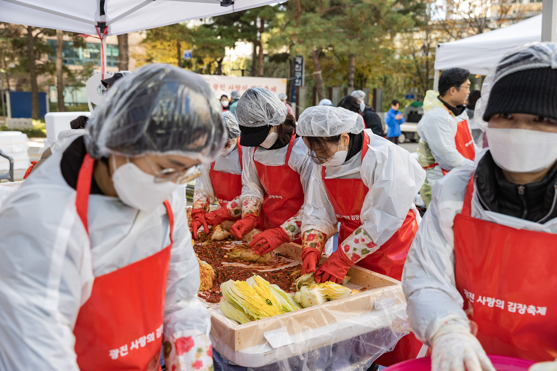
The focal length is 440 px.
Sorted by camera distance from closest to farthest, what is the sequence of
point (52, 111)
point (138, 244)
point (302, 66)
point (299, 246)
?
point (138, 244) < point (299, 246) < point (302, 66) < point (52, 111)

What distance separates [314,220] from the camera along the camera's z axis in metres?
2.89

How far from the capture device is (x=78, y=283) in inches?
43.8

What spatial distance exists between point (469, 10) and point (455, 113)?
50.6 ft

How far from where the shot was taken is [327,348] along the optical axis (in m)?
2.06

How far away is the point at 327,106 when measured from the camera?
2.70 metres

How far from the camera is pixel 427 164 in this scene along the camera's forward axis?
527cm

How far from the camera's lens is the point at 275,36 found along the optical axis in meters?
16.9

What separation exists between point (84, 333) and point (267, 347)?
2.92ft

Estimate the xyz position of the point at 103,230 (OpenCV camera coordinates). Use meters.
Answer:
(-0.47, 0.12, 1.17)

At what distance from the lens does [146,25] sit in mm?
5145

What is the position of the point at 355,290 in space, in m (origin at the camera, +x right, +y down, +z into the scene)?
(0.43, 0.59, 2.45)

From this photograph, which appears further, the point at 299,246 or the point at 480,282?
the point at 299,246

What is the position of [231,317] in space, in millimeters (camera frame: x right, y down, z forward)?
(-227, 643, 2137)

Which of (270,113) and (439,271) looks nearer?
(439,271)

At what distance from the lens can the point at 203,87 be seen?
3.84 ft

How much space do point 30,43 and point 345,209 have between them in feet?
71.1

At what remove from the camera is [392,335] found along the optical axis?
223 centimetres

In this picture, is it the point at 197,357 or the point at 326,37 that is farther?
the point at 326,37

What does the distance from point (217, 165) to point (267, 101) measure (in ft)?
3.35

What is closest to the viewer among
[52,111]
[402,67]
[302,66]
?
[302,66]

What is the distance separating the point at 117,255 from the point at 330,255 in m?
1.83

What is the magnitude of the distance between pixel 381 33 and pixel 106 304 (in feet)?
58.1
